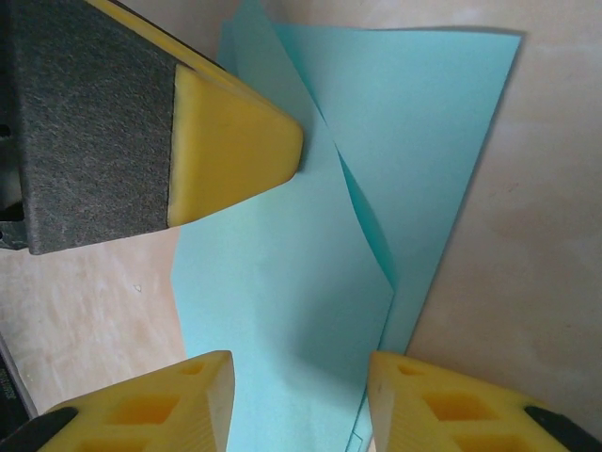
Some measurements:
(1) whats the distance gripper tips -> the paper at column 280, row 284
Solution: Roughly 29mm.
